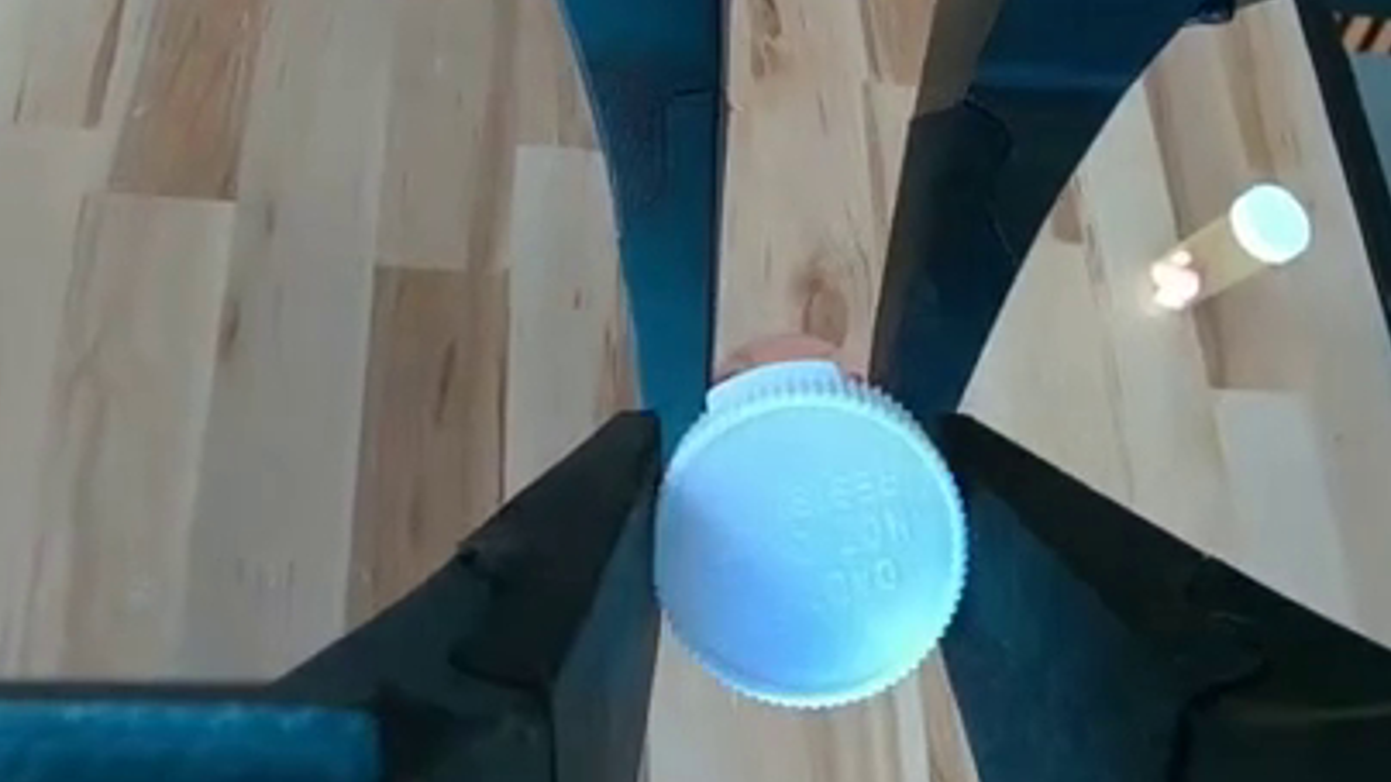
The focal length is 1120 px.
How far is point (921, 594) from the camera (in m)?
0.090
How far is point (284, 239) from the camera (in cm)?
35.0
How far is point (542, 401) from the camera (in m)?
0.353
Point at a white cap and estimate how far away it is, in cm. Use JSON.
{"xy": [814, 546], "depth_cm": 9.1}
